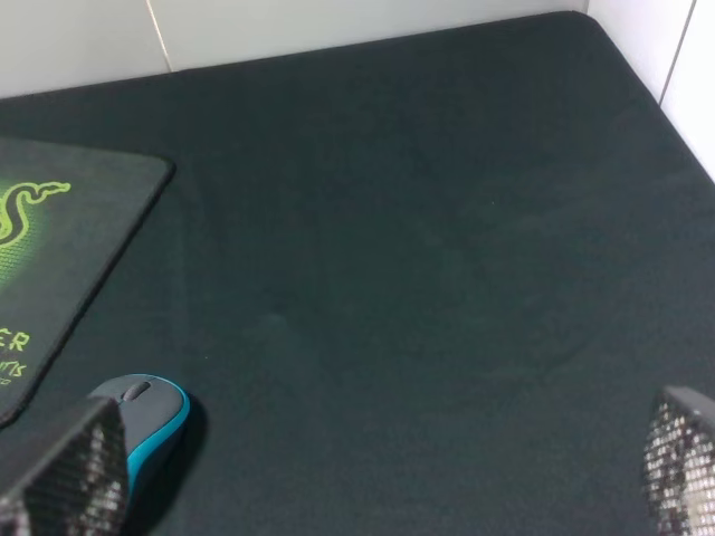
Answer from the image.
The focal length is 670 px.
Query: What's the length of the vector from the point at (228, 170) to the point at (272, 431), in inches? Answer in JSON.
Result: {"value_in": 9.4}
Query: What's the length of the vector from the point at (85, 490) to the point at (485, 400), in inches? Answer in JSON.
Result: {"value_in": 12.6}
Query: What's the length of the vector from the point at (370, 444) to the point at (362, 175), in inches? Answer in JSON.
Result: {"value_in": 8.9}
